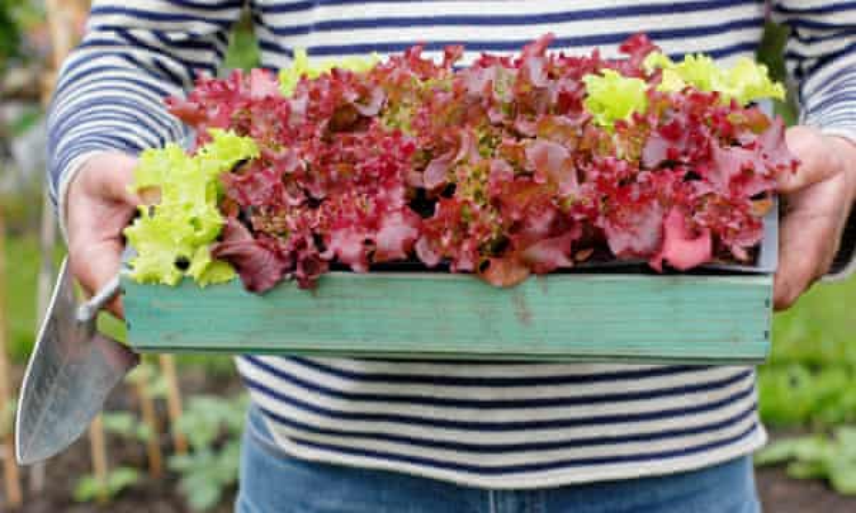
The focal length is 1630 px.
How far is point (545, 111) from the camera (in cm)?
124.5
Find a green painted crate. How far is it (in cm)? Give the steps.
Position in the image: (465, 318)
Edges: (129, 318), (768, 318)
Apparent size = 768 - 129 = 639 px
Physical size ≈ 47.4 cm
Depth = focal length × physical size / apparent size = 1630 × 47.4 / 639 = 120.9 cm
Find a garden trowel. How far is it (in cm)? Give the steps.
Position in the image: (67, 372)
Edges: (39, 460), (116, 277)
Apparent size = √((116 - 39)² + (460 - 277)²) = 199 px
Physical size ≈ 15.8 cm
Depth = focal length × physical size / apparent size = 1630 × 15.8 / 199 = 129.4 cm
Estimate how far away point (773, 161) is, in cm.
121.6
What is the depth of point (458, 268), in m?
1.19
